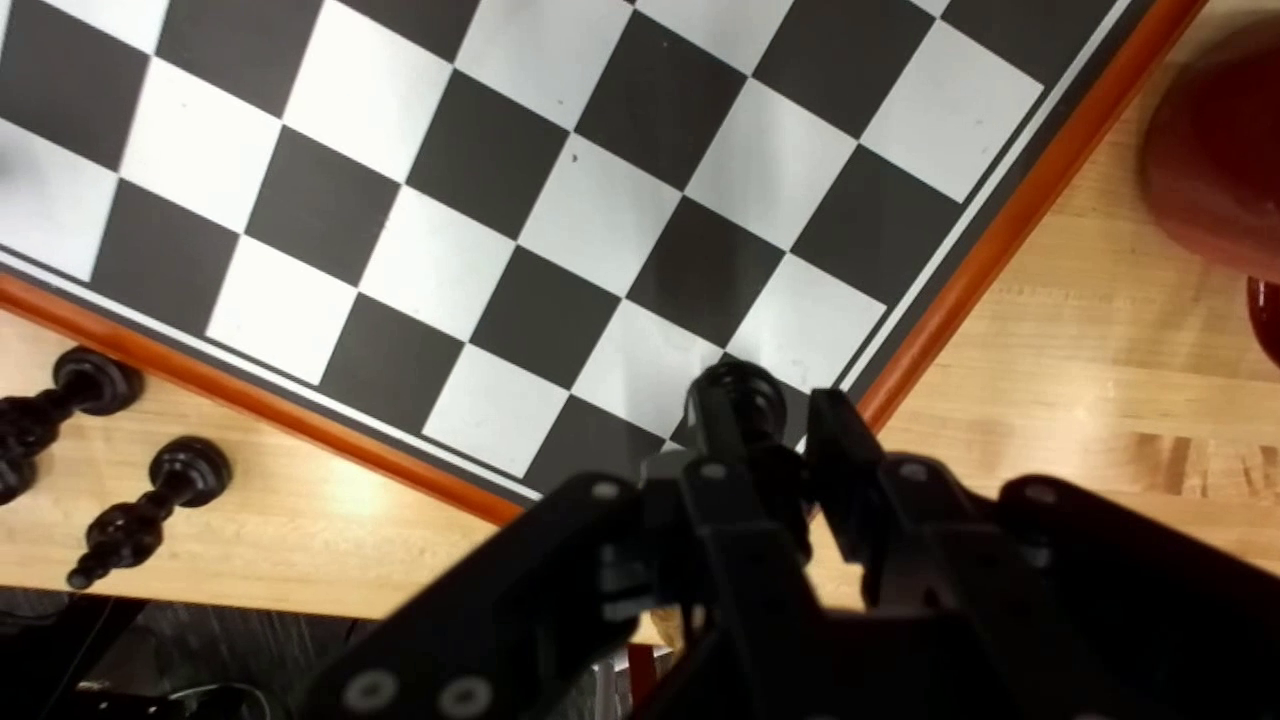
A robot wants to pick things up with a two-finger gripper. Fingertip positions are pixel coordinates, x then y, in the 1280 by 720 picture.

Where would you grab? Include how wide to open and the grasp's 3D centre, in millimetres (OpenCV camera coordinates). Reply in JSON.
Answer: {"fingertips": [[74, 481], [203, 561]], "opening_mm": 49, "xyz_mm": [-177, 57, 258]}

